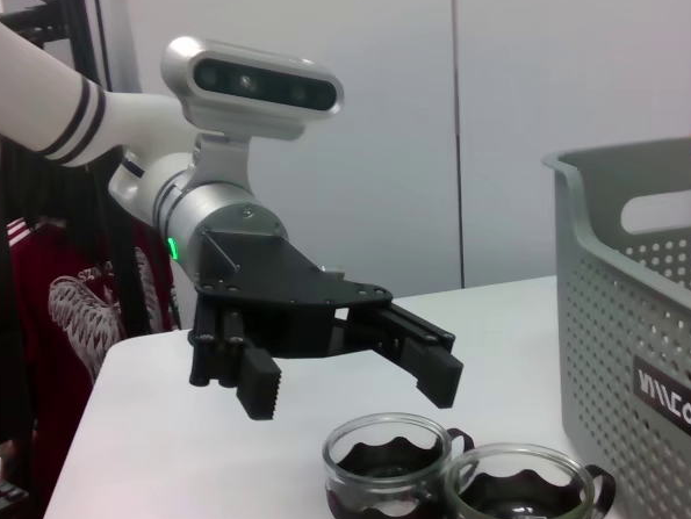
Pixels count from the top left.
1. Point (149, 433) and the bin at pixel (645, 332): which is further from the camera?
Point (149, 433).
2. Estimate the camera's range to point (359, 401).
55.7 centimetres.
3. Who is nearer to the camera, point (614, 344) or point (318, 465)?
Point (614, 344).
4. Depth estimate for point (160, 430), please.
54.5 centimetres.
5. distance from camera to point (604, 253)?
35.7 centimetres.
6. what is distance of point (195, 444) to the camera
52.0 centimetres.
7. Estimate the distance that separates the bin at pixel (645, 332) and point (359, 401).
27.1 centimetres.
